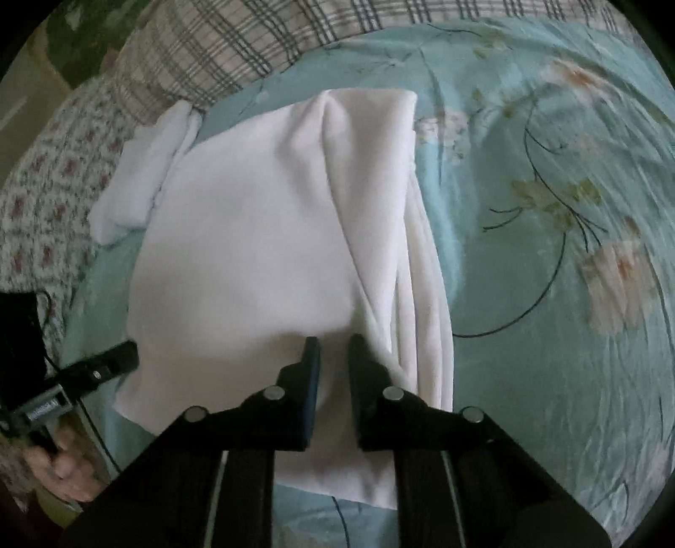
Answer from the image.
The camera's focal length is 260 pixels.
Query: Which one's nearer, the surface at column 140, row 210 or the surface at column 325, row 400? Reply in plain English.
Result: The nearer one is the surface at column 325, row 400.
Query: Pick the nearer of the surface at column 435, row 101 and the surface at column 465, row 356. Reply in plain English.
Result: I'd say the surface at column 465, row 356.
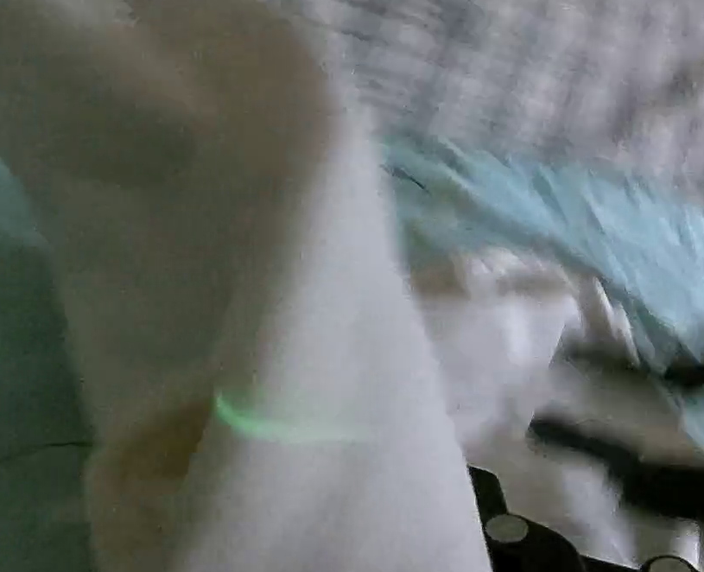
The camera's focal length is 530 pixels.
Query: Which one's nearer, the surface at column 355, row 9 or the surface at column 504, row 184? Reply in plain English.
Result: The nearer one is the surface at column 355, row 9.
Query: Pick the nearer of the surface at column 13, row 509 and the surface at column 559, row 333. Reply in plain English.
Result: I'd say the surface at column 13, row 509.
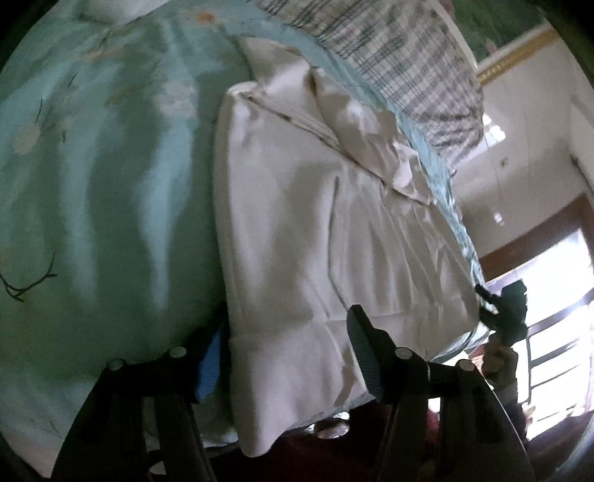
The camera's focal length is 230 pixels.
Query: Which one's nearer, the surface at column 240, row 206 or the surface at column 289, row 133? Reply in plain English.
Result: The nearer one is the surface at column 240, row 206.
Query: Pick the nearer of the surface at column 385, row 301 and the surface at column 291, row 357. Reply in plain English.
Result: I'd say the surface at column 291, row 357.
